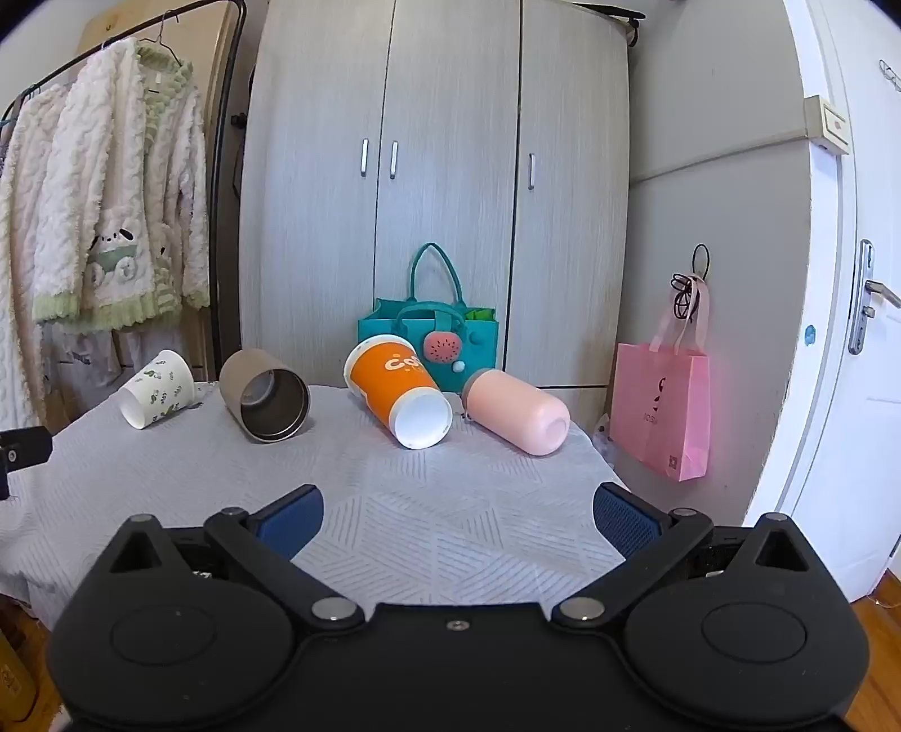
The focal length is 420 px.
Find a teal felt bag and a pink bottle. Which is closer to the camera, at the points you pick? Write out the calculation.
Teal felt bag: at (431, 338), depth ≈ 85.1 cm
Pink bottle: at (516, 411), depth ≈ 40.2 cm
Compare the depths: 40.2 < 85.1
Closer: pink bottle
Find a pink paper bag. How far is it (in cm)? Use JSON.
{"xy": [662, 411], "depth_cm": 84.5}
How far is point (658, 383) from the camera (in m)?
0.884
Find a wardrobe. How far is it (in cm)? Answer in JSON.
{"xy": [440, 169], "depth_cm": 95.2}
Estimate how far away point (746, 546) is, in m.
0.065
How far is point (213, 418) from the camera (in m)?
0.414
